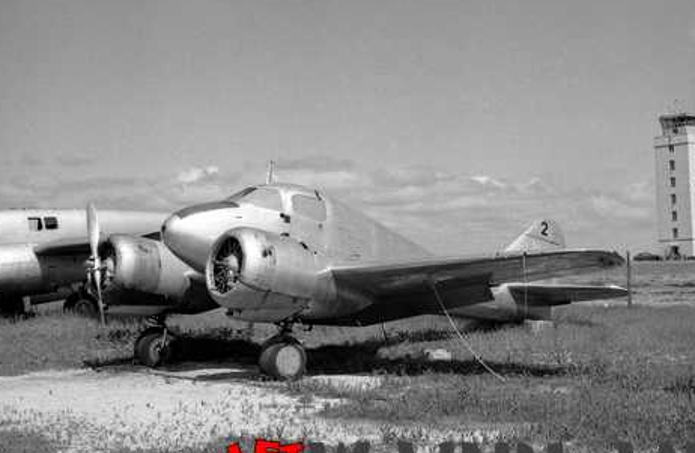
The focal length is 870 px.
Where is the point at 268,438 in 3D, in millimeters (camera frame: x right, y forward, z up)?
(-731, 8006, -1967)

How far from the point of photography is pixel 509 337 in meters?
16.3

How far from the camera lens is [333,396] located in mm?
10837

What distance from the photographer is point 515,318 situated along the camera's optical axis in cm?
1663

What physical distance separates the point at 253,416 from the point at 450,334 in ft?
28.9

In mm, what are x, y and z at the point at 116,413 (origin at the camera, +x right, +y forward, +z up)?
(-2666, 10013, -2156)

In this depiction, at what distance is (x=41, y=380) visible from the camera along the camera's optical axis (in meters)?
13.8

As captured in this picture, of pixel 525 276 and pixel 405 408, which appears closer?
pixel 405 408

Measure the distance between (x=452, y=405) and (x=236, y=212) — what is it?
483 centimetres

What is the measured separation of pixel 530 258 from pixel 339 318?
10.7 ft

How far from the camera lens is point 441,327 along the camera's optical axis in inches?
754

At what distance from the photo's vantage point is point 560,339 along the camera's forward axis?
16173mm

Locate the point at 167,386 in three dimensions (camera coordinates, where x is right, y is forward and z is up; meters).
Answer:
(-2.59, 12.50, -2.30)

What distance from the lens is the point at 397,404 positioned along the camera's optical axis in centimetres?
977

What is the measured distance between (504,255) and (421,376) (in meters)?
2.13

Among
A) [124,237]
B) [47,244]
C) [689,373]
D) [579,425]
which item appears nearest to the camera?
[579,425]

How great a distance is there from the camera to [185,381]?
42.5 feet

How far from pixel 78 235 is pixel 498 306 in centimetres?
1324

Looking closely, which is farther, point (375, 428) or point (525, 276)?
point (525, 276)

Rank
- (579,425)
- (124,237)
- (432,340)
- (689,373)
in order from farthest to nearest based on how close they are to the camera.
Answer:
1. (432,340)
2. (124,237)
3. (689,373)
4. (579,425)

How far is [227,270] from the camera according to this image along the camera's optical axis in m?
11.8

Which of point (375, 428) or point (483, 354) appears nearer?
point (375, 428)

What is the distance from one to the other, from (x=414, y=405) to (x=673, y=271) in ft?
180
